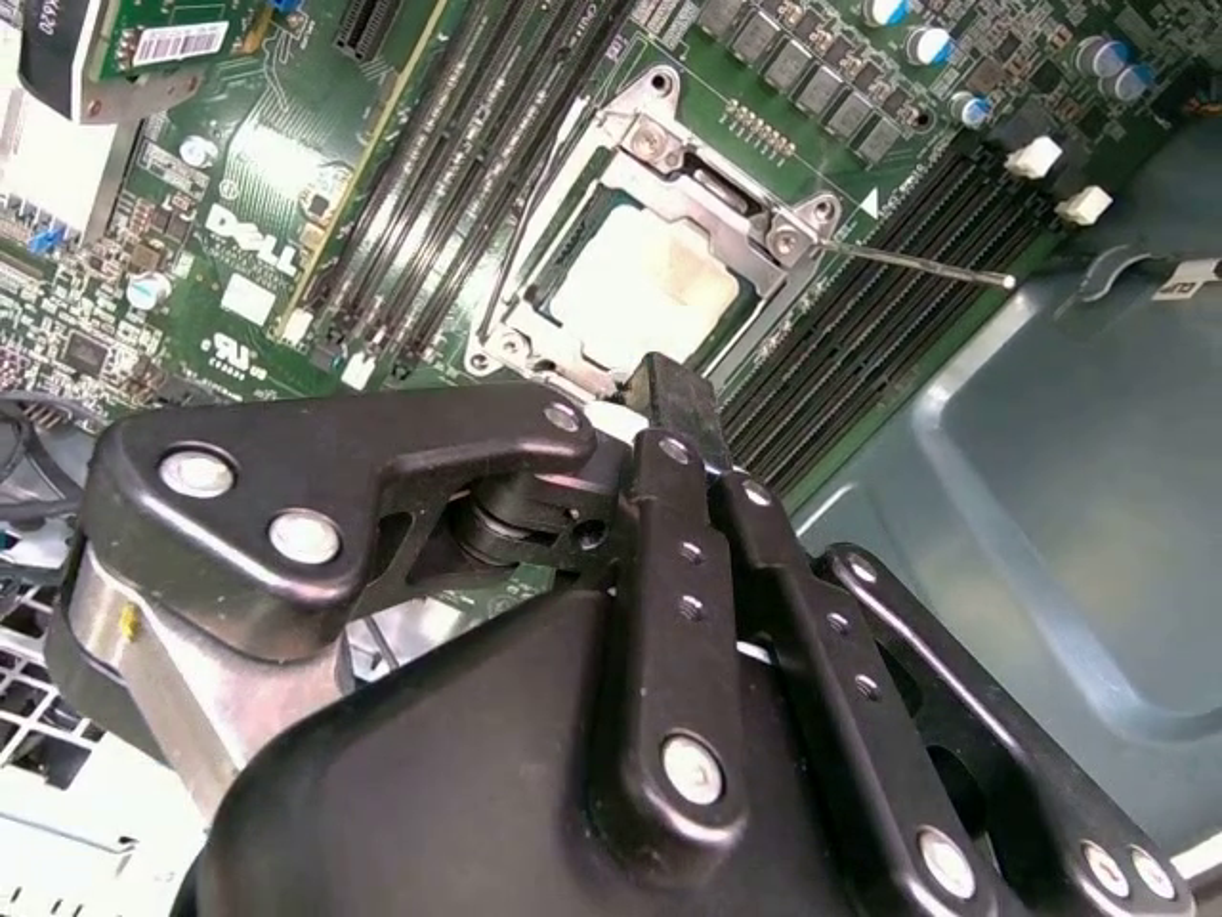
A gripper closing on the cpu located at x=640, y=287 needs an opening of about 4 centimeters.
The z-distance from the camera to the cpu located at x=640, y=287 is 21 centimeters.
